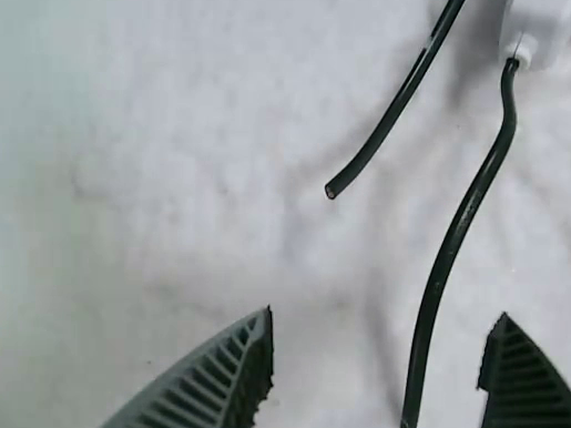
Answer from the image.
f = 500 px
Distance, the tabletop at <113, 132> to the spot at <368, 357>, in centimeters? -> 11.2 centimetres
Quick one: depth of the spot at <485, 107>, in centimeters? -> 15.4 centimetres
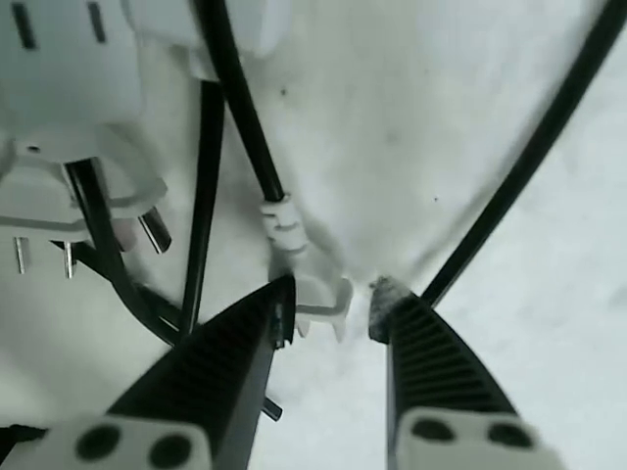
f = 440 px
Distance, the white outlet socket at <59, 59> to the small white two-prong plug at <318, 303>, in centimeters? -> 8.3 centimetres
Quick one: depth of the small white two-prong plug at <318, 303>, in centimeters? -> 12.5 centimetres
